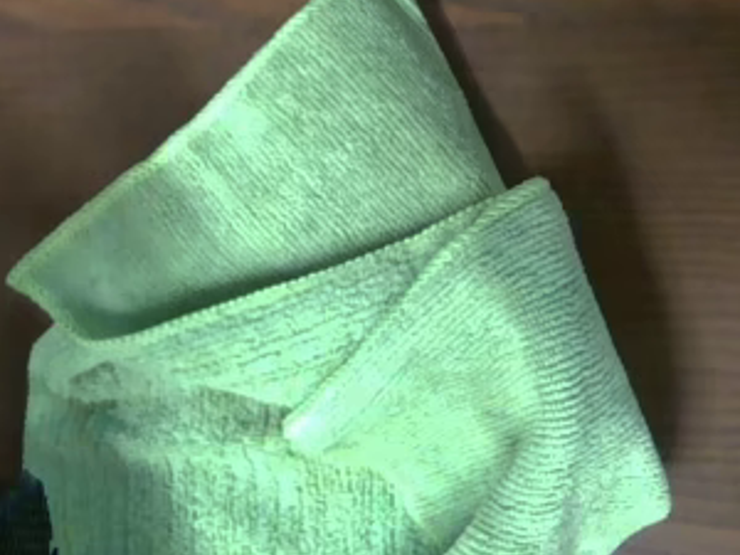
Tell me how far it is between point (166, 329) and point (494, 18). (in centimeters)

13.8

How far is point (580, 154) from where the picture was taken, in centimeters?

23.7

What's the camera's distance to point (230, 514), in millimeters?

250

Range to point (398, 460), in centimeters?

23.4

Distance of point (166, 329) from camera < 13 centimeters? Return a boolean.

false

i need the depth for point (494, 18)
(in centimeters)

24.4

